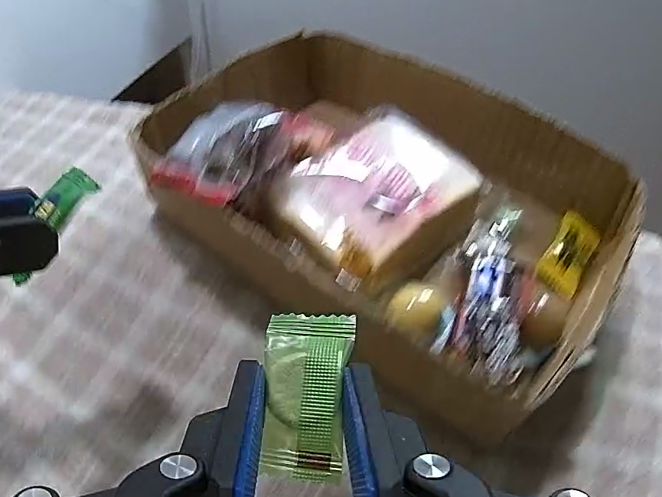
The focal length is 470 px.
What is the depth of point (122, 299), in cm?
25.7
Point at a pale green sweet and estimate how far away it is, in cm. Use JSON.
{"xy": [307, 385], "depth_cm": 11.9}
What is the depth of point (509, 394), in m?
0.143
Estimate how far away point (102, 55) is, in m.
0.614
